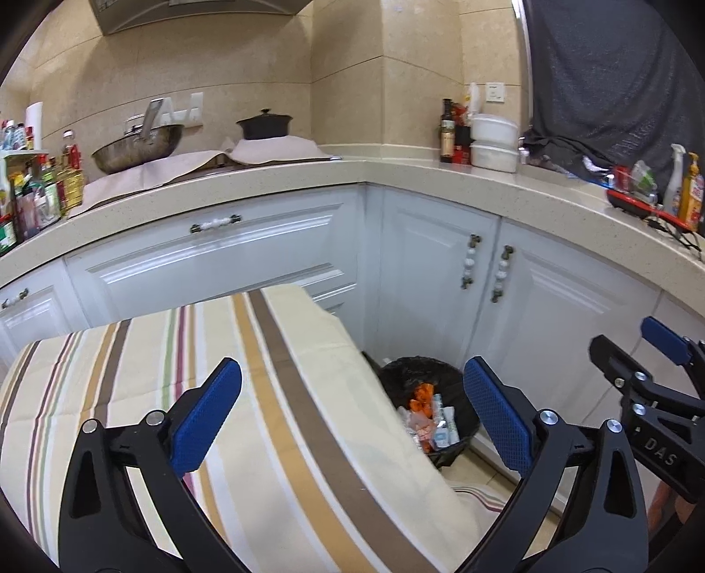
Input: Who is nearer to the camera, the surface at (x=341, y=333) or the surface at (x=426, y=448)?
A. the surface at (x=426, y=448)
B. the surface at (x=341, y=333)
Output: B. the surface at (x=341, y=333)
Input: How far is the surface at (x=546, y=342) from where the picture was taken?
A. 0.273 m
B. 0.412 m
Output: B. 0.412 m
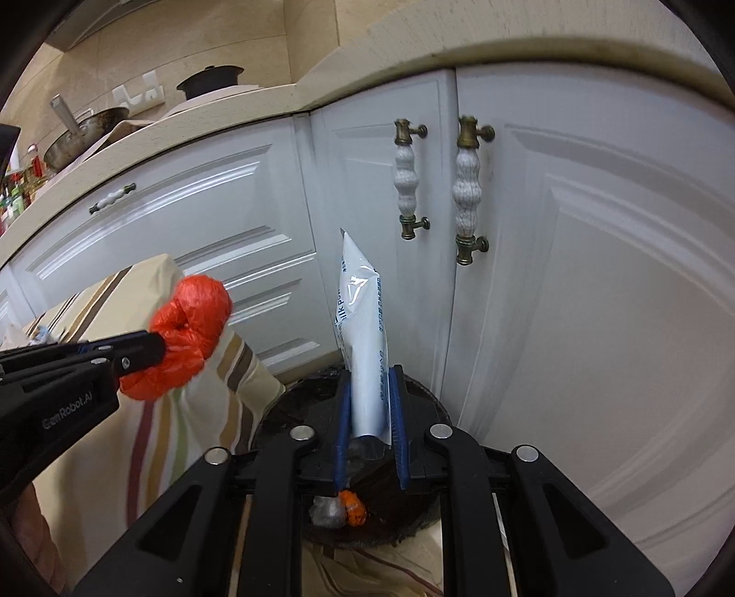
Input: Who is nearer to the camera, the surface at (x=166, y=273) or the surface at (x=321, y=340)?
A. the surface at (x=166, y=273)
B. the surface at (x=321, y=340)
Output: A. the surface at (x=166, y=273)
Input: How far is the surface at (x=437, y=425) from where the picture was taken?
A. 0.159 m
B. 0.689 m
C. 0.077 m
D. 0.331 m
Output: C. 0.077 m
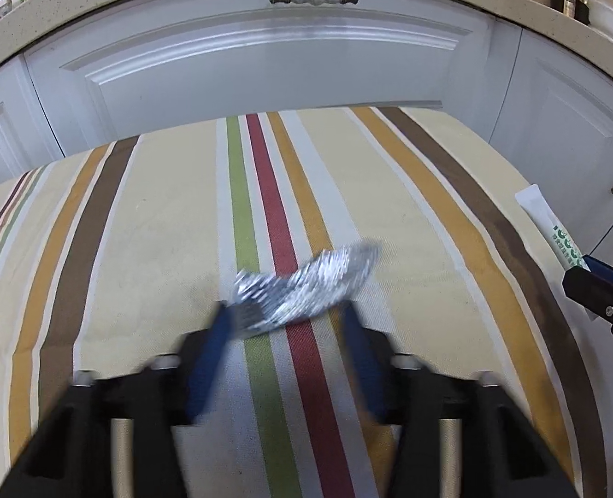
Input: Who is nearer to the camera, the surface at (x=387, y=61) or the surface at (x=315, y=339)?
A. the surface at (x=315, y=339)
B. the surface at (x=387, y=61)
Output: A. the surface at (x=315, y=339)
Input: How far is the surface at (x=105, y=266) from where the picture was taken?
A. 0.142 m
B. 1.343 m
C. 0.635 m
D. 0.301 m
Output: A. 0.142 m
